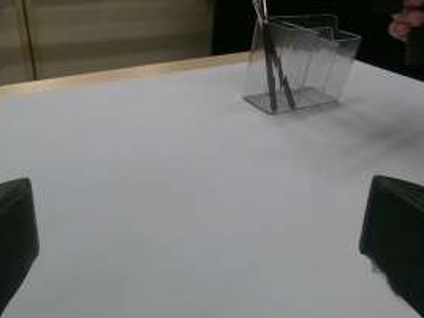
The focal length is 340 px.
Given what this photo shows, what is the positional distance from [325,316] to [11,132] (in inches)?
12.45

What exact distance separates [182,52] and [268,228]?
1703mm

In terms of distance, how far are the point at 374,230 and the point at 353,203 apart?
22.5 centimetres

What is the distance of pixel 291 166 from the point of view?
0.340 metres

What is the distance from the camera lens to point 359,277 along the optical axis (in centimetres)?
23.5

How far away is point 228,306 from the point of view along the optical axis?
0.659 feet

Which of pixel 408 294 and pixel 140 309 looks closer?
pixel 408 294

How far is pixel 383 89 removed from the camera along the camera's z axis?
1.831ft

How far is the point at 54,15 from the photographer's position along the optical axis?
1347 mm

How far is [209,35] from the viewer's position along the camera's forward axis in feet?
6.179

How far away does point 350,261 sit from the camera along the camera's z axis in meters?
0.246

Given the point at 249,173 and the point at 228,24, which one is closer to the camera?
the point at 249,173

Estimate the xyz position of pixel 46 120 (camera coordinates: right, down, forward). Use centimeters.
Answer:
(-17.9, -4.1, 35.2)

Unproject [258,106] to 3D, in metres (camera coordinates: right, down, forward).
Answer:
(0.057, -0.065, 0.444)

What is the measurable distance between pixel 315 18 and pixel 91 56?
130.2 centimetres

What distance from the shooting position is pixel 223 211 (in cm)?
27.1

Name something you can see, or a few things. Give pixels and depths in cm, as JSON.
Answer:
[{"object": "holder", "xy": [304, 62], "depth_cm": 41.4}]

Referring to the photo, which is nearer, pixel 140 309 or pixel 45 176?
pixel 140 309
